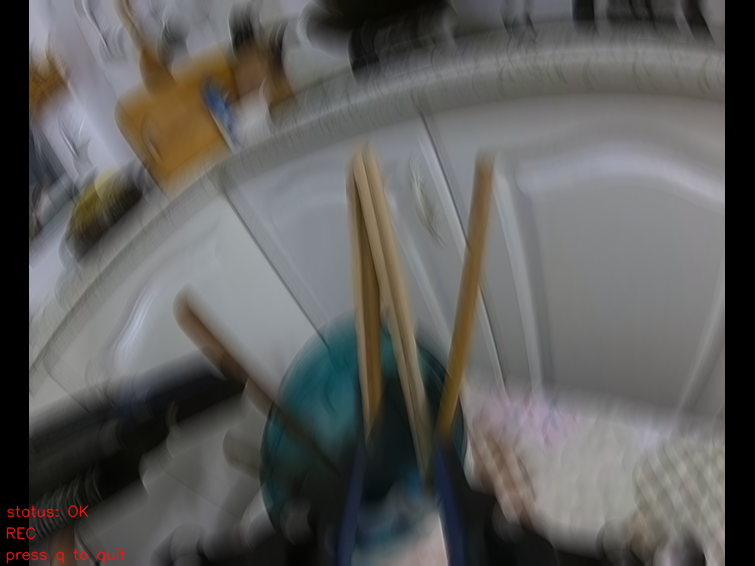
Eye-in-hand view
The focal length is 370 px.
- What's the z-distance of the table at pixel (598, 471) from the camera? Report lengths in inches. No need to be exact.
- 8 inches.
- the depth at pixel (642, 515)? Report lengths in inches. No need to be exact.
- 6 inches.
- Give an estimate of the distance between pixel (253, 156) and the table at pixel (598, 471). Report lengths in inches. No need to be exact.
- 24 inches.
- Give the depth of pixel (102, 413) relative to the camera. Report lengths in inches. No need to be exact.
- 5 inches.
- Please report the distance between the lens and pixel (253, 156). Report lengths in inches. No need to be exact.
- 21 inches.
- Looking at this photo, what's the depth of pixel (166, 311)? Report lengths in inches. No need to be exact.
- 23 inches.
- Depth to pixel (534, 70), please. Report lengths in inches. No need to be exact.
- 11 inches.
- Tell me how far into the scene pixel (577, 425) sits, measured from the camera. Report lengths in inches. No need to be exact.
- 9 inches.
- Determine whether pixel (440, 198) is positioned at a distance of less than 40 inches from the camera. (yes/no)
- Yes.
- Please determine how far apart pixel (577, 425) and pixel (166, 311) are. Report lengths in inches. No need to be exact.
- 26 inches.
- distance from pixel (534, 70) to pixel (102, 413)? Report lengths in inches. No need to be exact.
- 16 inches.
